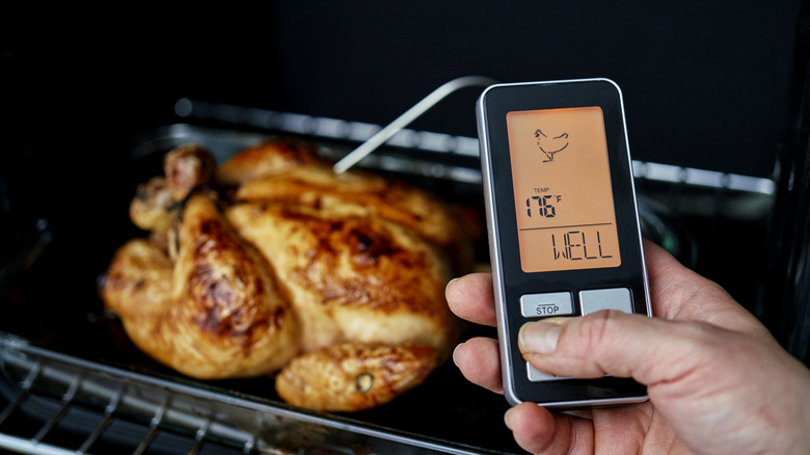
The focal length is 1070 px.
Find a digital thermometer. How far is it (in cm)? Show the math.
Position in the image: (560, 222)
Opposite edges: (550, 82), (569, 406)
Size in the image = √((569 - 550)² + (406 - 82)²) = 325 px
Physical size ≈ 13.2 cm
Distance = focal length · physical size / size in the image = 1070 · 13.2 / 325 = 43.5 cm
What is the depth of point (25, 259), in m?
0.623
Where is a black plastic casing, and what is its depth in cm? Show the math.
Position in the image: (569, 278)
Opposite edges: (547, 82), (566, 406)
Size in the image = √((566 - 547)² + (406 - 82)²) = 325 px
Physical size ≈ 13.2 cm
Distance = focal length · physical size / size in the image = 1070 · 13.2 / 325 = 43.5 cm
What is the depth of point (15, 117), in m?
0.604
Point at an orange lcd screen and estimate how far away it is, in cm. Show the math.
Position in the image: (563, 190)
Opposite edges: (550, 109), (573, 269)
Size in the image = √((573 - 550)² + (269 - 109)²) = 162 px
Physical size ≈ 6.6 cm
Distance = focal length · physical size / size in the image = 1070 · 6.6 / 162 = 43.6 cm
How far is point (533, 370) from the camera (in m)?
0.421
